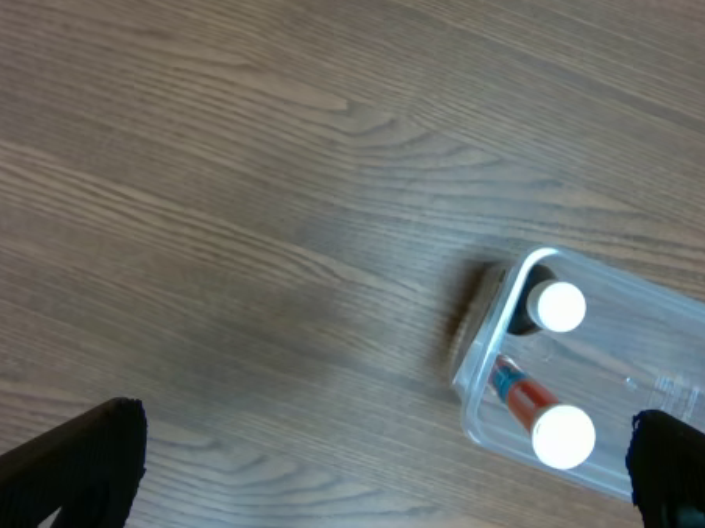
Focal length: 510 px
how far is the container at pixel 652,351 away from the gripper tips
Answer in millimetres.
401

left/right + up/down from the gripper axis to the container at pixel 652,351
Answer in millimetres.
right 224; down 191

